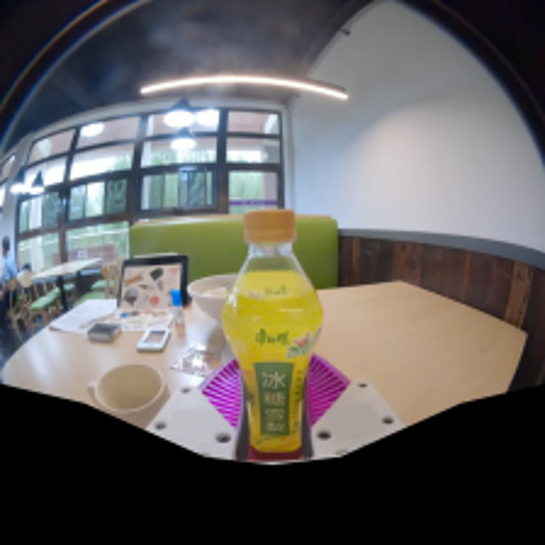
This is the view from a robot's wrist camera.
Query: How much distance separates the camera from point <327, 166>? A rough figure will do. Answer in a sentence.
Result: It's 1895mm away.
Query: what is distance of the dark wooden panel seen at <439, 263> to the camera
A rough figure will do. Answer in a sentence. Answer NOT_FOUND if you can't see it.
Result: The dark wooden panel seen at <439, 263> sits about 627mm away.
